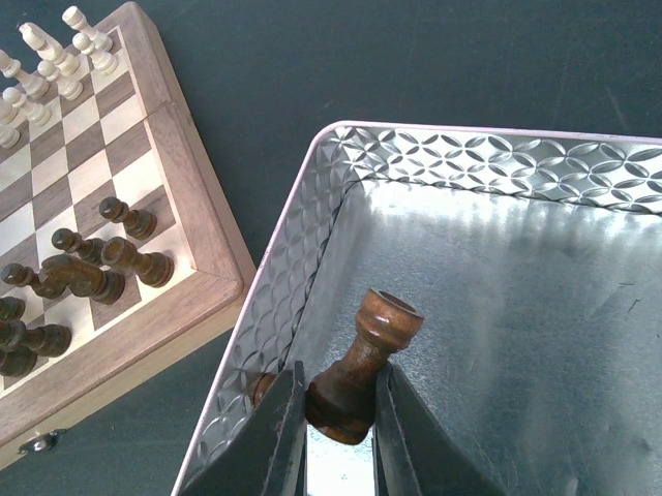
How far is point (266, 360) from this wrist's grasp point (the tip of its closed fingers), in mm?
77

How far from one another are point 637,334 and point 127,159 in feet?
0.870

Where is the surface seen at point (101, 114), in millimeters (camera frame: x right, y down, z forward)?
(-152, -91, 271)

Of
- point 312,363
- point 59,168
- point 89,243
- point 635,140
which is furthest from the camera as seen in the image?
point 59,168

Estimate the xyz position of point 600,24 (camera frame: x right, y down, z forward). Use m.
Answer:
(0.134, -0.110, 0.196)

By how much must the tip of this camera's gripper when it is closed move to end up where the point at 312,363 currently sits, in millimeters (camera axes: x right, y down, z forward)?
(-9, 17, 83)

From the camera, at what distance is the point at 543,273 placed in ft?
0.527

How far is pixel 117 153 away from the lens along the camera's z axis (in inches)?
9.77

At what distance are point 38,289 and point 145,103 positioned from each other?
0.422 ft

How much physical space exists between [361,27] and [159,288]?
19.7cm

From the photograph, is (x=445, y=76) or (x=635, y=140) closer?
(x=635, y=140)

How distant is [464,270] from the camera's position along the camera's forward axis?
0.564 feet

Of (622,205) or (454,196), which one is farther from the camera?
(454,196)

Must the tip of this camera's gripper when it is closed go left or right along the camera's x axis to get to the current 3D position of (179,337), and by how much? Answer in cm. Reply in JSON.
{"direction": "left", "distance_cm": 7.2}

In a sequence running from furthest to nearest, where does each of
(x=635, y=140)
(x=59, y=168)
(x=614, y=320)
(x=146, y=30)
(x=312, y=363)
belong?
(x=146, y=30) > (x=59, y=168) > (x=312, y=363) > (x=614, y=320) > (x=635, y=140)

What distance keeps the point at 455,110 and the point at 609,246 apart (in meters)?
0.097

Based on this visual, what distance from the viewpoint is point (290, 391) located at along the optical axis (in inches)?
3.03

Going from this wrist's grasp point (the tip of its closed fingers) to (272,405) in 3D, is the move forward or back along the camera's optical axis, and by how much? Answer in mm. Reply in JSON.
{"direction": "back", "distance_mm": 24}

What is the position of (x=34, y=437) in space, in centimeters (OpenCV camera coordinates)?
(-15.0, 9.7, 20.6)

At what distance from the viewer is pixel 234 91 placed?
0.889ft

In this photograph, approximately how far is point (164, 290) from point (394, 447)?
16.1cm

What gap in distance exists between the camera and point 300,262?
0.177 metres

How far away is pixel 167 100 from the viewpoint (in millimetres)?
251

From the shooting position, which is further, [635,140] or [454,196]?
[454,196]

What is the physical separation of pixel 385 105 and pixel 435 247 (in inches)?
3.56

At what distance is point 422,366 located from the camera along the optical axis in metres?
0.164

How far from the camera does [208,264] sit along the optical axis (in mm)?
192
